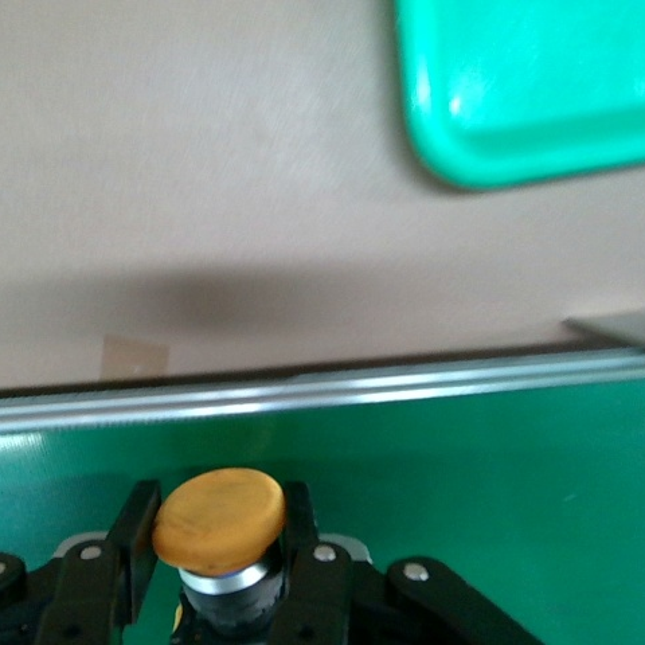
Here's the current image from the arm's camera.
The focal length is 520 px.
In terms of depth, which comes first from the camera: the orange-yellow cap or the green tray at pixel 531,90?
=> orange-yellow cap
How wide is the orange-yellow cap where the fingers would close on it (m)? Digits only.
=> 0.035
